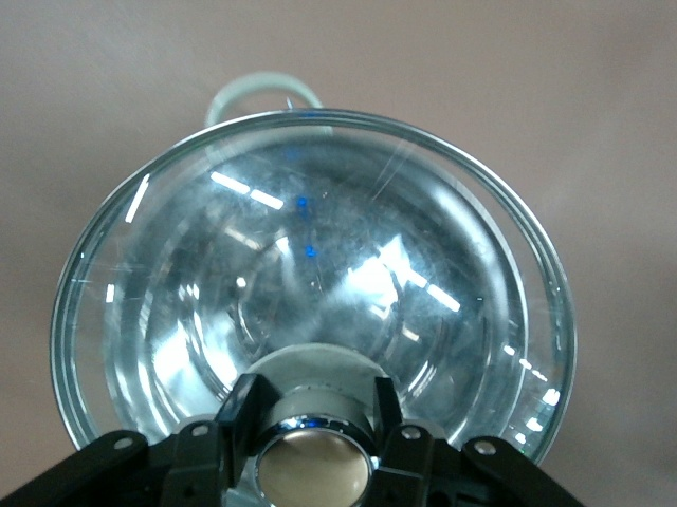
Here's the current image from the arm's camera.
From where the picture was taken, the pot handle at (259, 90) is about 337 mm away.
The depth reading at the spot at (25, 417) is 352 mm.
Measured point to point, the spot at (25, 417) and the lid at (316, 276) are 292 mm apart.
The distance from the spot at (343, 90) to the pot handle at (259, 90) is 69 mm.
